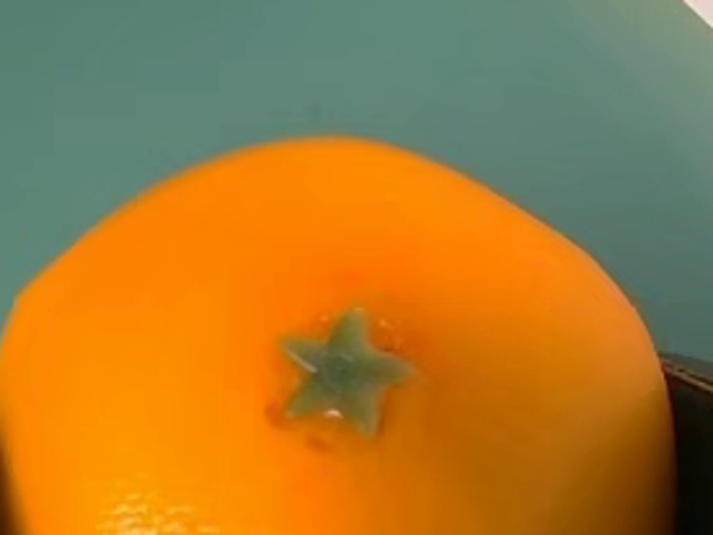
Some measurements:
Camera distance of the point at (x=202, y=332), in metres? 0.079 metres.
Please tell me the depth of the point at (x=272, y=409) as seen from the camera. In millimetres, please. 75 millimetres.
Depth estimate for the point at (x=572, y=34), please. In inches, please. 7.4 inches.
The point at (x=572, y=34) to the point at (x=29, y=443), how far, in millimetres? 137 millimetres.
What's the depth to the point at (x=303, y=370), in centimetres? 7.7 centimetres.
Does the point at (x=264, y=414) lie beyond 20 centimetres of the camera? No.
